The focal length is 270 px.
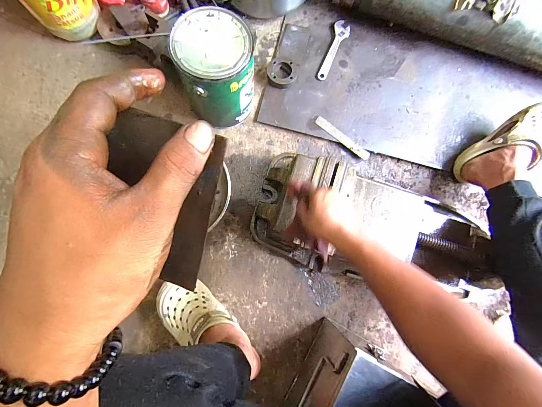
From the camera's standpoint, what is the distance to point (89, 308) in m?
0.102

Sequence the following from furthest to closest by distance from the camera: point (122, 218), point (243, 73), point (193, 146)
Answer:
point (243, 73) → point (193, 146) → point (122, 218)

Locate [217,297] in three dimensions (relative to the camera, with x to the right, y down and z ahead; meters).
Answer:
(-0.129, 0.228, 0.649)

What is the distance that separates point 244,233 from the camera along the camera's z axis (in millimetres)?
674

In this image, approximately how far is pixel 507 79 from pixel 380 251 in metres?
0.899

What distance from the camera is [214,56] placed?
0.528 metres

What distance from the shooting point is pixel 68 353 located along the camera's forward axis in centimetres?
10.3

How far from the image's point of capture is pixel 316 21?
802 mm

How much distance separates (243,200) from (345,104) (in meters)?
0.391

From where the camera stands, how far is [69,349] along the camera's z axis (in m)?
0.103

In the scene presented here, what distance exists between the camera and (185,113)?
0.730 metres

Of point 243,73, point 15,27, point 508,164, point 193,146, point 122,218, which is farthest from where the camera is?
point 15,27

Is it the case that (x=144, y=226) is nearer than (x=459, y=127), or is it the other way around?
(x=144, y=226)

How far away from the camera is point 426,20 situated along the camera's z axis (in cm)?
74.8

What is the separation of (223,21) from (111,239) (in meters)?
0.582

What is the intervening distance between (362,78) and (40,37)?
90.0 centimetres

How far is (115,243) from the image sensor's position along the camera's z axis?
0.106 meters

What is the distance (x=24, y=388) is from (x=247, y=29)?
60.9 centimetres

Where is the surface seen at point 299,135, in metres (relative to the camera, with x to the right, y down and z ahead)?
(0.079, -0.186, 0.734)

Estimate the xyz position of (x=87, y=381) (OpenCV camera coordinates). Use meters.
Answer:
(-0.077, 0.074, 0.112)

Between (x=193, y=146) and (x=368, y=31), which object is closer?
(x=193, y=146)

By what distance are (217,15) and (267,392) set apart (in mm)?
829
